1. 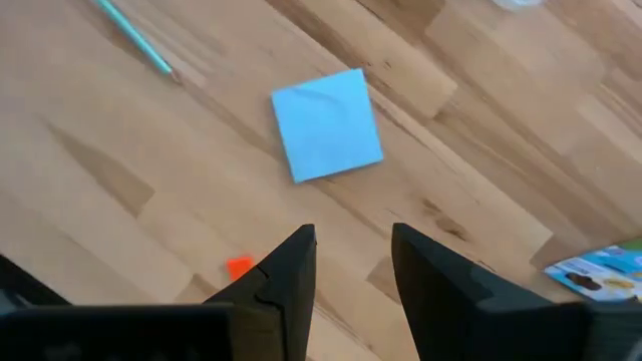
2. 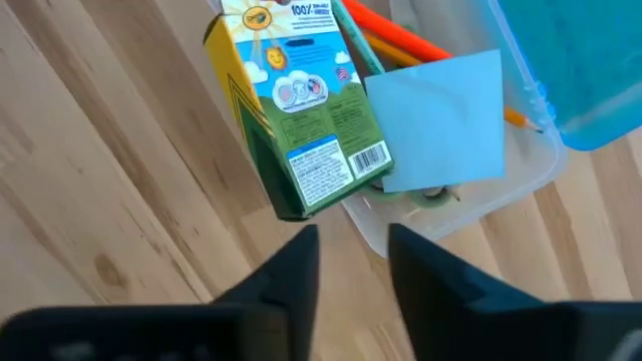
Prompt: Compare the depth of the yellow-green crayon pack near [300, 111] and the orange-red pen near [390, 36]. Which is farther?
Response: the orange-red pen

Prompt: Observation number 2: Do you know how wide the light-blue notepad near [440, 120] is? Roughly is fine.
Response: 7 cm

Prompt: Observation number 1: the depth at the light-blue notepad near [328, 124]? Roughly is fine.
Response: 27 cm

